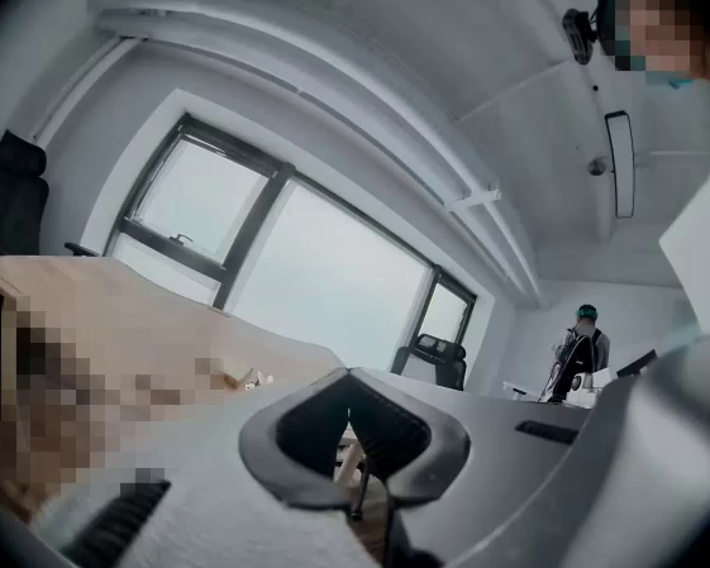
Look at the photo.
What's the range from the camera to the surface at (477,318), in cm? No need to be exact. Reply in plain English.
219 centimeters.

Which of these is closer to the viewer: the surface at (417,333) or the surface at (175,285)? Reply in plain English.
Going with the surface at (175,285).

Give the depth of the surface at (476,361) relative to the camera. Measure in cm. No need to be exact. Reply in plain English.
It's roughly 205 centimeters from the lens.

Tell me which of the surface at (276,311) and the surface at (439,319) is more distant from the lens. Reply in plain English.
The surface at (439,319) sits farther back.

